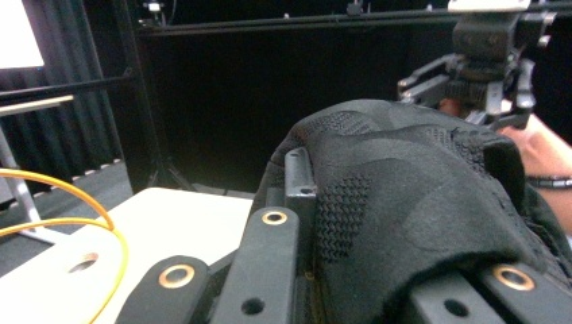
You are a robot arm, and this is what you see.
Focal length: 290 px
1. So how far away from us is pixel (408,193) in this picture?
around 6.8 centimetres
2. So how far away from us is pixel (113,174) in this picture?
around 227.4 centimetres
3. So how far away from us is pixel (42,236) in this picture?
around 152.8 centimetres
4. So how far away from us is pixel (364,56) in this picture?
around 115.6 centimetres
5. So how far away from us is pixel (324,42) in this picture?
around 118.3 centimetres
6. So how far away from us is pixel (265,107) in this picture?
around 138.0 centimetres
